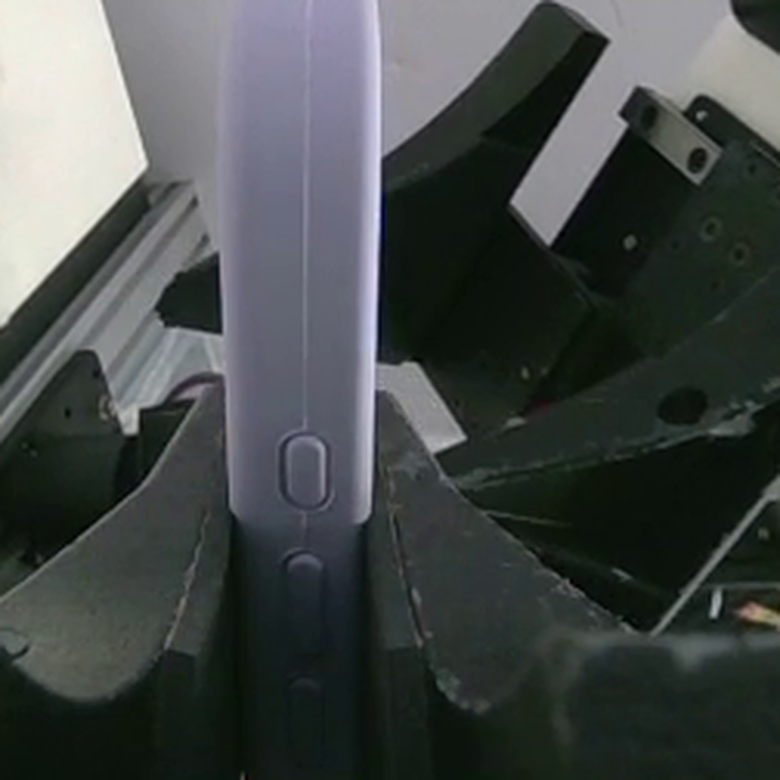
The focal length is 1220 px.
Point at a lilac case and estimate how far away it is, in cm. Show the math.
Location: (301, 72)
Opposite edges: (230, 437), (369, 437)
Size in pixels = 369 - 230 = 139 px
True size ~ 1.1 cm
Distance = focal length * true size / size in pixels = 1220 * 1.1 / 139 = 9.7 cm
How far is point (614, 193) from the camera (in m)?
0.301
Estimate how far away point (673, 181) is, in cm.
28.9
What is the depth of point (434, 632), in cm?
7.6
